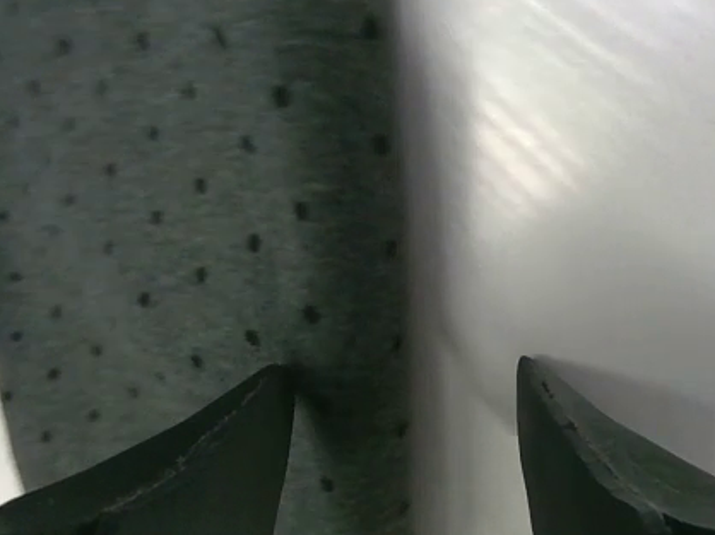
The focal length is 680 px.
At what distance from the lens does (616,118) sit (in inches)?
4.65

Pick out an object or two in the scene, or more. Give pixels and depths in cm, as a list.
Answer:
- cloth (132, 132): 16.9 cm

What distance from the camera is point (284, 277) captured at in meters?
0.152

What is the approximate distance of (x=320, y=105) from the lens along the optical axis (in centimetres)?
13.8

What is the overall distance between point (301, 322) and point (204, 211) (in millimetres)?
35

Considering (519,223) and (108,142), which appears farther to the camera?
(108,142)

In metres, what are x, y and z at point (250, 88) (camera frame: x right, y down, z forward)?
(-0.021, -0.037, 0.142)

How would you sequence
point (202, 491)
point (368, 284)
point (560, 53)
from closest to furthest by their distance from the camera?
point (202, 491) → point (560, 53) → point (368, 284)

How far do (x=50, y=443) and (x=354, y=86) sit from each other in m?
0.172

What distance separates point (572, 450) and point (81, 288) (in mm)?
155

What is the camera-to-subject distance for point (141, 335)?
190 millimetres

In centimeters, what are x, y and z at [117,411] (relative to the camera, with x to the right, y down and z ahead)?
(-7.2, 4.3, 20.9)

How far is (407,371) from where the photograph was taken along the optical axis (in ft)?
0.537

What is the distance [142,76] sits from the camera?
162 millimetres

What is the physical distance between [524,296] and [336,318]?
4.1cm

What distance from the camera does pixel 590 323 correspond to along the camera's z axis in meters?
0.134

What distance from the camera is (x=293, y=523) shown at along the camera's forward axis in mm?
174

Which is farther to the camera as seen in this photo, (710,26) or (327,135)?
(327,135)
